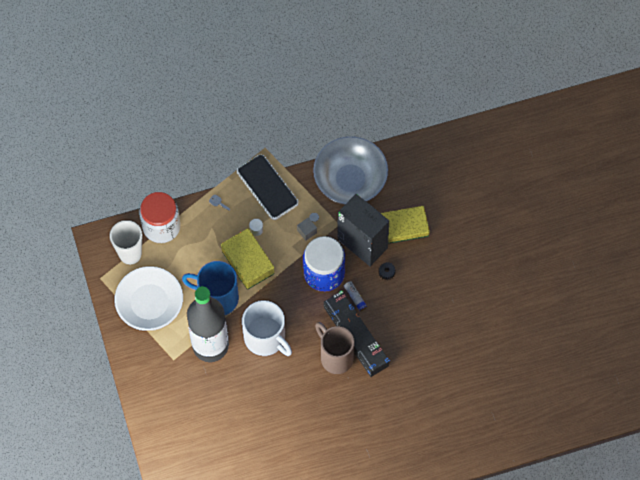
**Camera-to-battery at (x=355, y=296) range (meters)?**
Approx. 4.41 metres

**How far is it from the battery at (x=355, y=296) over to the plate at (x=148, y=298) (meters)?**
Approx. 0.43 metres

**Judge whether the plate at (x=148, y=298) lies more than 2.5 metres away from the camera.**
Yep

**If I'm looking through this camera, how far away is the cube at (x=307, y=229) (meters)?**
Approx. 4.46 metres

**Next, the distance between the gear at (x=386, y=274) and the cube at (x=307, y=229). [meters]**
Approx. 0.19 metres

